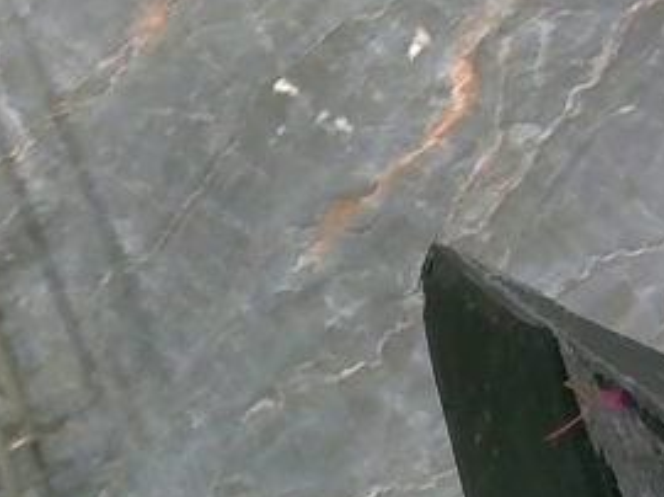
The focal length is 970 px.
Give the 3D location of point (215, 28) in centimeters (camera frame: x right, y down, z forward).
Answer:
(-4.2, -7.9, 34.0)

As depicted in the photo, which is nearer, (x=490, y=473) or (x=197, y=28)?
(x=490, y=473)

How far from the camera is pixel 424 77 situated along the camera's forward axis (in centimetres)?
33.1

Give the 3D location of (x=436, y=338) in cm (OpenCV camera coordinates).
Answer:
(1.5, 1.3, 15.0)

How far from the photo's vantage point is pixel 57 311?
33.1 cm

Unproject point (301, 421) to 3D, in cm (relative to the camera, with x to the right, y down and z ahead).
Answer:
(-1.1, 5.5, 32.0)

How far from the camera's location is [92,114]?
0.340 meters

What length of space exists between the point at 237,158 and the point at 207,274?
0.041 meters

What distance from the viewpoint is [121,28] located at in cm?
34.4

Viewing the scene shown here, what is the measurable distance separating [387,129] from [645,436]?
0.246 meters

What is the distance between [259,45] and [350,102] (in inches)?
1.52

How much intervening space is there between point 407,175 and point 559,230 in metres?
0.050

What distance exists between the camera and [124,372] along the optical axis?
0.327 m

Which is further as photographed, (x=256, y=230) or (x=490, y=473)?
(x=256, y=230)

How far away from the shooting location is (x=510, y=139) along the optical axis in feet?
1.068

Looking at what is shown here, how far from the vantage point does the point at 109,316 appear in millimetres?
330

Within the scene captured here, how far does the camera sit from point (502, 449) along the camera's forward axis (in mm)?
125

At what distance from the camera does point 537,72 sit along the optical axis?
0.328 meters

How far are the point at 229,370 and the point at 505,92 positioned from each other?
5.08 inches

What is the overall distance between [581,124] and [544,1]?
4.4 centimetres
